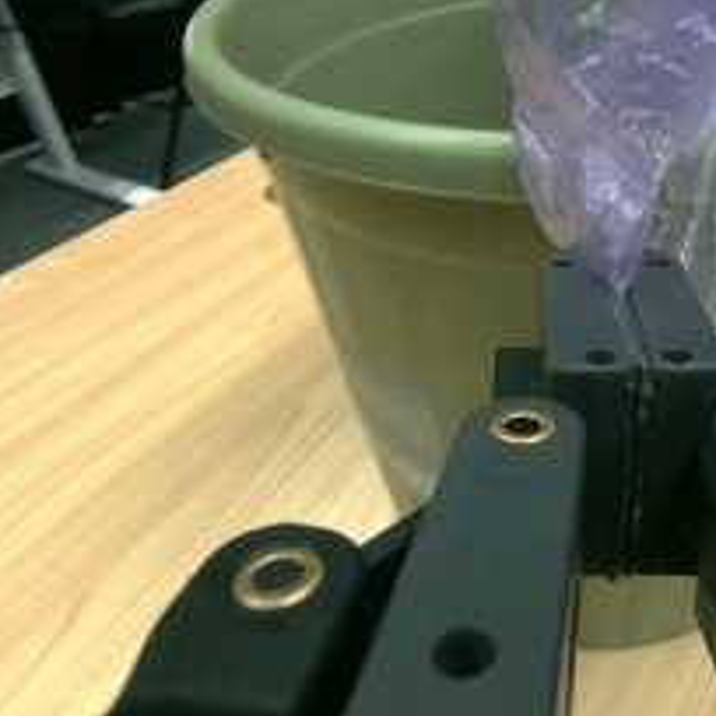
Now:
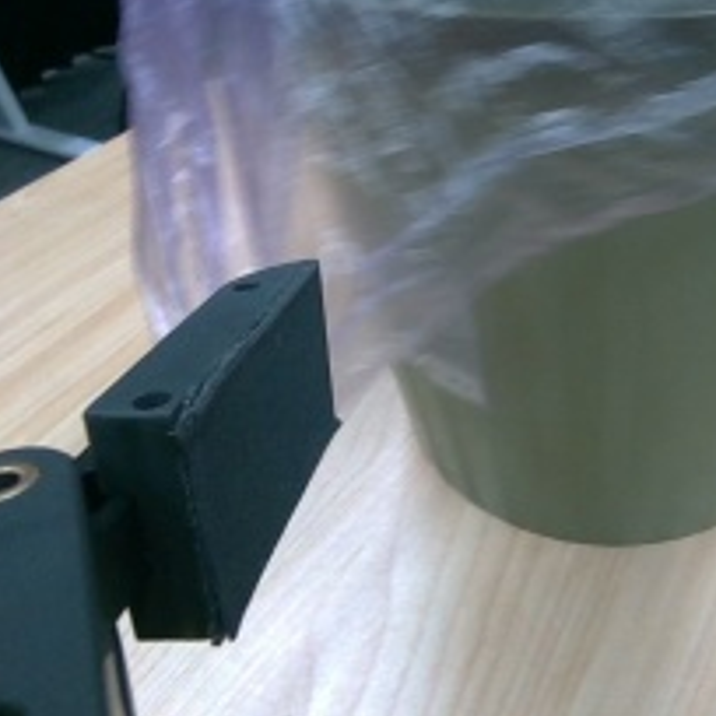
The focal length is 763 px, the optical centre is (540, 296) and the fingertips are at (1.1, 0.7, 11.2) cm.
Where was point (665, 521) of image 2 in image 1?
[629, 631]
